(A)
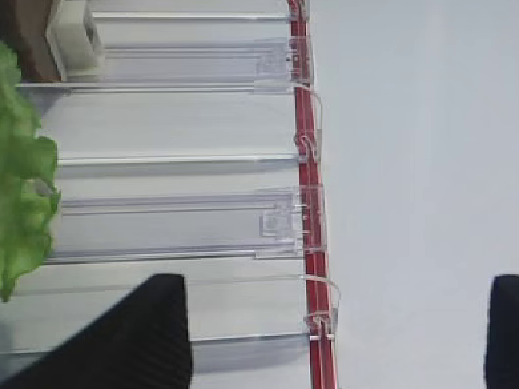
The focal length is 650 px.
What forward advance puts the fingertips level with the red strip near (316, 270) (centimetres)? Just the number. 18.1
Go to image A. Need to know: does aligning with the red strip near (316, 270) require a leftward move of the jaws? yep
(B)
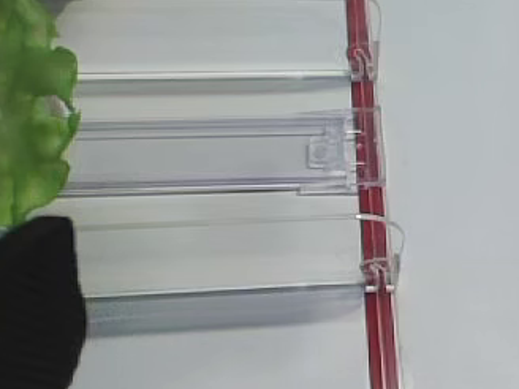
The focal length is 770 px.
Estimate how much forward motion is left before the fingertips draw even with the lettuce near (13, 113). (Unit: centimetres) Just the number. 13.4
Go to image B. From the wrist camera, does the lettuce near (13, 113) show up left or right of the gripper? left
